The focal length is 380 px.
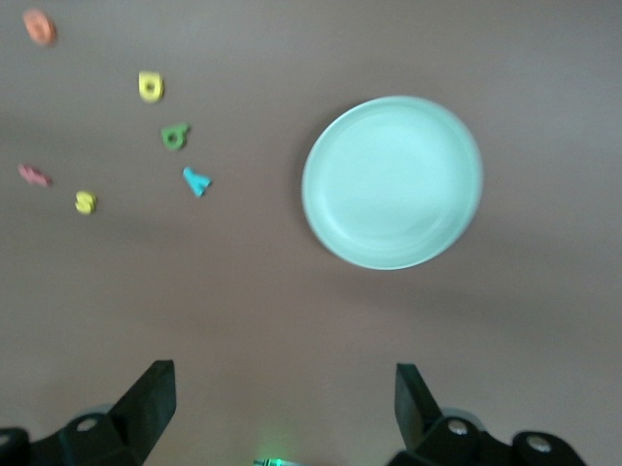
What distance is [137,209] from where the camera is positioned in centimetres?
46.9

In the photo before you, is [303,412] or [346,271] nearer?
[346,271]

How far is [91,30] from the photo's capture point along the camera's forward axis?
406 mm

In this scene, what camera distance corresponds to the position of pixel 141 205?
467 mm

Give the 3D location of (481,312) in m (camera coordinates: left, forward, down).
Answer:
(-0.222, 0.494, 0.103)

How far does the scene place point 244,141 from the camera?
0.438m

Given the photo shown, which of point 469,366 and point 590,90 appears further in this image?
point 469,366

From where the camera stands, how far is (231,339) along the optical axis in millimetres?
523

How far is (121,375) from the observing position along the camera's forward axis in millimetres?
550

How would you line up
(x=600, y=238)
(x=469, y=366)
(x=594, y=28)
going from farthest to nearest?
(x=469, y=366) → (x=600, y=238) → (x=594, y=28)

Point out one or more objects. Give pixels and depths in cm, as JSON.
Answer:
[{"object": "green plate", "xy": [393, 183], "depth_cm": 44.1}]

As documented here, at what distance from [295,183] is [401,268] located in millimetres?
171

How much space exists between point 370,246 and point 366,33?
23.8 centimetres

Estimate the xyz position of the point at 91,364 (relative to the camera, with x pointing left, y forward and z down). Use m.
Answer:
(0.325, 0.546, 0.191)

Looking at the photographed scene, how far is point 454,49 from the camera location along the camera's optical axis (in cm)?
39.8

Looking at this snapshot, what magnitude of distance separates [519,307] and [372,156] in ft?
0.918

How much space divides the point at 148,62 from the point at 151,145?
0.296ft

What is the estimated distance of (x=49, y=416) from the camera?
1.901 feet
